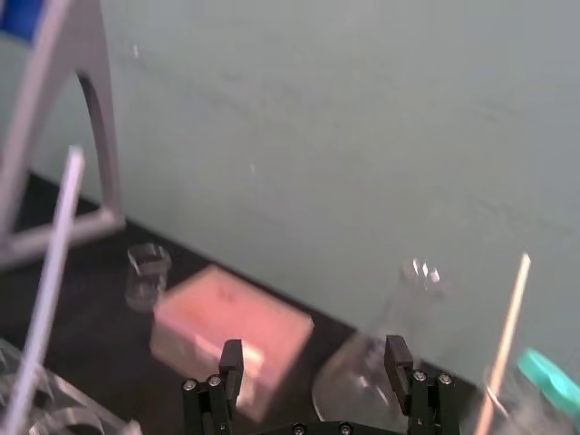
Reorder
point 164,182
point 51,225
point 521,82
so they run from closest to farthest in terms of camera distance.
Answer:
point 51,225, point 521,82, point 164,182

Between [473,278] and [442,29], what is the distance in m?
0.411

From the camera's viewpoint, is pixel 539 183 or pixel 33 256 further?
pixel 539 183

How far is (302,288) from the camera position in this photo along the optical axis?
75.3 centimetres

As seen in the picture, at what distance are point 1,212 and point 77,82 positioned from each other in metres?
0.608

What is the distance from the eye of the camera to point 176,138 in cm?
75.7

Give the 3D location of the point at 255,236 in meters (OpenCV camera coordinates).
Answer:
(-0.082, 0.029, 0.758)

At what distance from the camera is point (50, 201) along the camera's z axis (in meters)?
0.483

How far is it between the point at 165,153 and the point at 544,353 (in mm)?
822

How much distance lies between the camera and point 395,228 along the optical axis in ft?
2.126

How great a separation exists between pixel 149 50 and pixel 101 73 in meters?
0.424

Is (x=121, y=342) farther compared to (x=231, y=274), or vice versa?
(x=231, y=274)

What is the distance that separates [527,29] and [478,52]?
0.215ft

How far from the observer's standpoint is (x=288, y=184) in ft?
2.290

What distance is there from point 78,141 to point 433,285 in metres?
0.886

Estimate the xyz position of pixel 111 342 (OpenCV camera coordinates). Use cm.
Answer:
(-15.9, 10.4, 31.0)

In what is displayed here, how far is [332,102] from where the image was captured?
0.627 m

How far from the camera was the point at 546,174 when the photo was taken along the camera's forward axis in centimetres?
54.2

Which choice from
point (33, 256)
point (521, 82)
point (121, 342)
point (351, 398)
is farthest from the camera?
point (521, 82)

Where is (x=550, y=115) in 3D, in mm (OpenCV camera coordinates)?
(378, -159, 521)

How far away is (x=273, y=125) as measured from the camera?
676 millimetres

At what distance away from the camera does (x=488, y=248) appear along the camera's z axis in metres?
0.600

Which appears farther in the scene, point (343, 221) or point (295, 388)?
point (343, 221)
